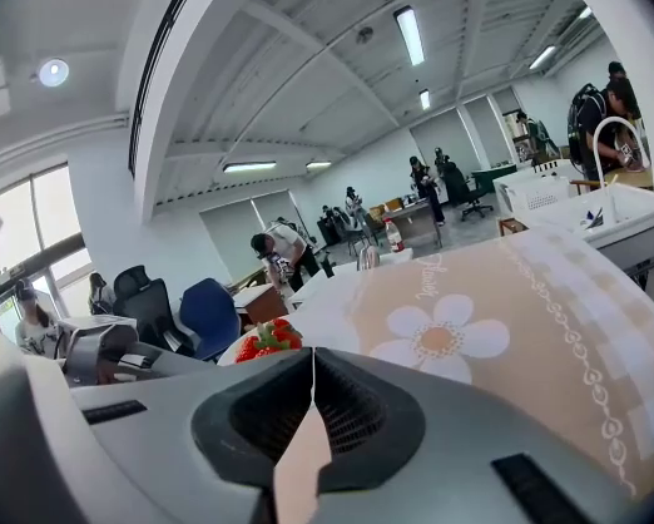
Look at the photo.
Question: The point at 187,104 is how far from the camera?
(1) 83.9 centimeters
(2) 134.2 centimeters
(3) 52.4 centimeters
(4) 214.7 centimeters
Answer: 2

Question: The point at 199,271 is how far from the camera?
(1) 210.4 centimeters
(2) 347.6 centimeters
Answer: 2

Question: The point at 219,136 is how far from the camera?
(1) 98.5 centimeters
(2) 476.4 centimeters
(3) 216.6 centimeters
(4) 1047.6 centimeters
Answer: 3

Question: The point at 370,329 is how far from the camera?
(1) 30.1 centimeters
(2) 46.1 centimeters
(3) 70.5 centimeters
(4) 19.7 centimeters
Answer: 1

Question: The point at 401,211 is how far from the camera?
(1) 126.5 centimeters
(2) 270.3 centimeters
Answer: 2

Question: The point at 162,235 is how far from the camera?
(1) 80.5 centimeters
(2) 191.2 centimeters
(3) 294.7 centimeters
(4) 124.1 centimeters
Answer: 3

